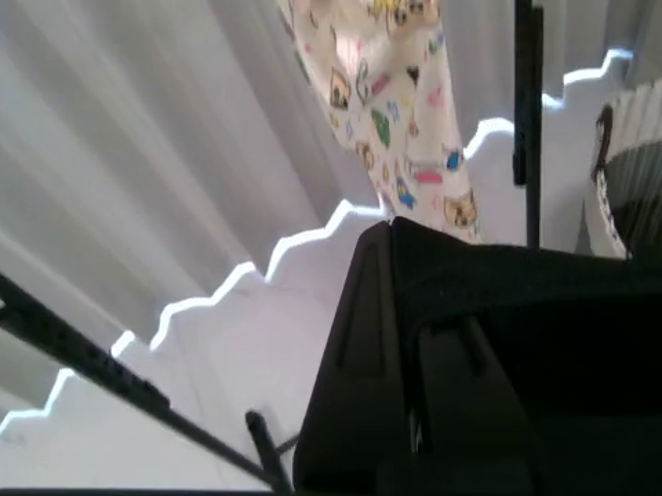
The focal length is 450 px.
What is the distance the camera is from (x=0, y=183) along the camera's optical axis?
0.957 metres

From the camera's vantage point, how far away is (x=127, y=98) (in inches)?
38.14

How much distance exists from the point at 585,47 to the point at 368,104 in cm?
134.5

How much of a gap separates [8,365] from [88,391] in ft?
0.680

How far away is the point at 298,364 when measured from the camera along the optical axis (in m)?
1.168

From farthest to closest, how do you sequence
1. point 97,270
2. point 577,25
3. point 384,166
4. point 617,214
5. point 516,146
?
1. point 577,25
2. point 97,270
3. point 617,214
4. point 516,146
5. point 384,166

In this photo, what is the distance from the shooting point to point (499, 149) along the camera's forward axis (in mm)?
1443

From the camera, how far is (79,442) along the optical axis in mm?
1192

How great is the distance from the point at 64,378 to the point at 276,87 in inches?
40.22

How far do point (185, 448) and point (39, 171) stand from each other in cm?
71.6

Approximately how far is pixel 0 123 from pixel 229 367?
0.749 metres

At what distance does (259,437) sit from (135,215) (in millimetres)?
614

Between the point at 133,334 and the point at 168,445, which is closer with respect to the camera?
the point at 168,445

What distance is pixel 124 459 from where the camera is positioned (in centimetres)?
112.8

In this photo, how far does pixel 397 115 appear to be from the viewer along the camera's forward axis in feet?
1.572

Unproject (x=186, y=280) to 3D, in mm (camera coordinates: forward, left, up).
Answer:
(1297, 408, -92)

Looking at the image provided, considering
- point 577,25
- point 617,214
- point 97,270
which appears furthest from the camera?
point 577,25

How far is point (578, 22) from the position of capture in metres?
1.364

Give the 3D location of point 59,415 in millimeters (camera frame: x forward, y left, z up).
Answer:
(1266, 747, -464)

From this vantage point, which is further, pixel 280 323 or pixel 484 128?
pixel 484 128

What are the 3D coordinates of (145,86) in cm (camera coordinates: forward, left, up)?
(97.0, 39.3, 34.5)

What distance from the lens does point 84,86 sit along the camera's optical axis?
3.027 ft

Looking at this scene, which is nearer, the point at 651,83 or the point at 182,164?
the point at 651,83
